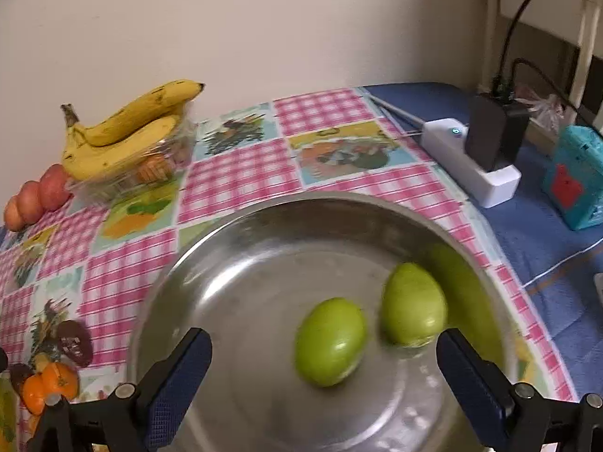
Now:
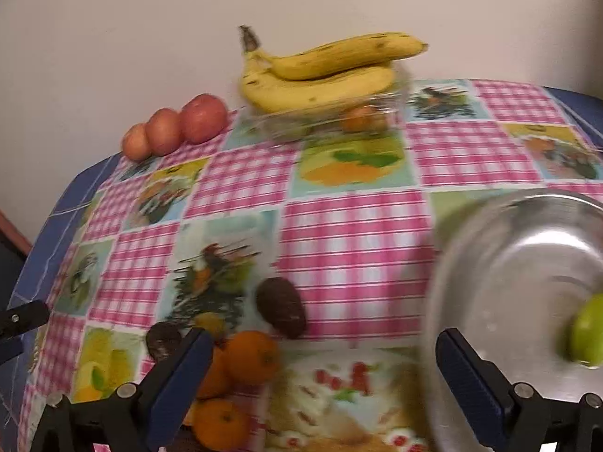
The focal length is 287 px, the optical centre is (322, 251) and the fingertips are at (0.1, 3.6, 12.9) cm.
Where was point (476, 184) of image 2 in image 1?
[223, 211]
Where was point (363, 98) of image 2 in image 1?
[142, 152]
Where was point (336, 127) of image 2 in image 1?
[132, 182]
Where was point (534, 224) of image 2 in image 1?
[269, 236]
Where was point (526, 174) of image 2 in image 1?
[284, 186]
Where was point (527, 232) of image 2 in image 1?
[260, 246]
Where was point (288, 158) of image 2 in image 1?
[101, 217]
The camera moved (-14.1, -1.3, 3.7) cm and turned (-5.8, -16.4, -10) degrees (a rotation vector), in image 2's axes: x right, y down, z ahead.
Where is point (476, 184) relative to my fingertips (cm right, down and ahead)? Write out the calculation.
In image 1: (223, 211)
Lens distortion: too large to triangulate
Estimated depth ≈ 22.1 cm
Right of the camera ≈ 13.5 cm
Down from the camera ≈ -5.8 cm
From the fingertips = (right, down, depth) - fingertips = (13.5, -5.8, 22.1) - (0.1, 3.6, 12.9) = (13.4, -9.4, 9.2) cm
If I closed now, would that point be between the fingertips? no
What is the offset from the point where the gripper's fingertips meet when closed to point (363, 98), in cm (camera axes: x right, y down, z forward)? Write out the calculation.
In image 1: (142, 152)
Lens distortion: too large to triangulate
Estimated depth ≈ 25.9 cm
Right of the camera ≈ 4.2 cm
Down from the camera ≈ -15.5 cm
From the fingertips = (right, down, depth) - fingertips = (4.2, -15.5, 25.9) - (0.1, 3.6, 12.9) = (4.1, -19.1, 13.0) cm
If I closed now, would that point be between the fingertips? no
